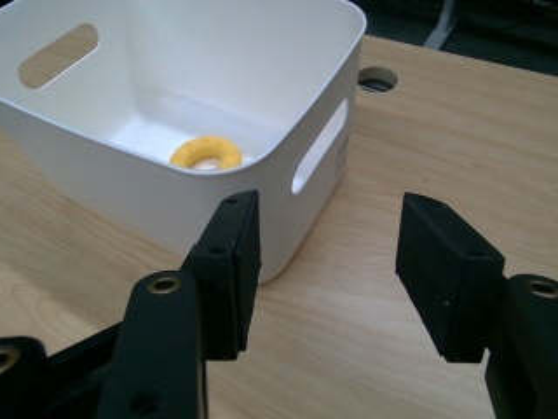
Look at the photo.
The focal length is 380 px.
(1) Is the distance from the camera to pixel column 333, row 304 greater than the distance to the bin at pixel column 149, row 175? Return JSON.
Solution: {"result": true}
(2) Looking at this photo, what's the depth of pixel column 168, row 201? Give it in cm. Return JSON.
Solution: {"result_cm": 22.2}
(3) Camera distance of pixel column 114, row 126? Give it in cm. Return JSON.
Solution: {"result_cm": 40.3}
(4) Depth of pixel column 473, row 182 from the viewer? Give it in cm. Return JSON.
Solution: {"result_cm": 34.3}
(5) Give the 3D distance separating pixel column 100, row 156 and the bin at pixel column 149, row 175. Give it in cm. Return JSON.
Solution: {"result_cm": 3.3}
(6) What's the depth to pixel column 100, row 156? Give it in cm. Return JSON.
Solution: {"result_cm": 21.2}
